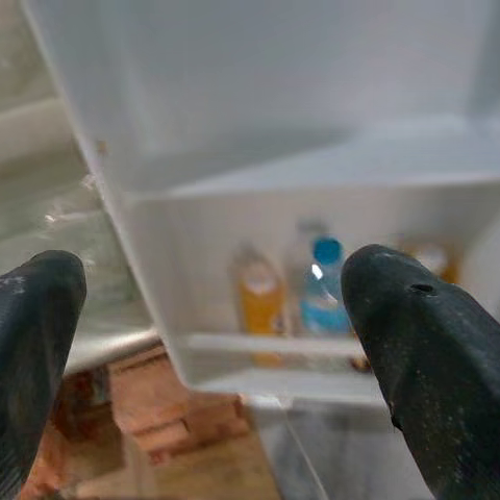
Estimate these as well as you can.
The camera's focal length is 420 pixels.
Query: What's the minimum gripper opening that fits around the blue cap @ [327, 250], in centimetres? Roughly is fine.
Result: approx. 3 cm
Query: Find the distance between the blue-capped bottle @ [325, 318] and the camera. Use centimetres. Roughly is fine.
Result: approx. 51 cm
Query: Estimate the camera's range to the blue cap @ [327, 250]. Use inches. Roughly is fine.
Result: approx. 18 in
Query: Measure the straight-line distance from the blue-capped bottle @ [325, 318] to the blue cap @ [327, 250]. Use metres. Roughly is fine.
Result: approx. 0.10 m
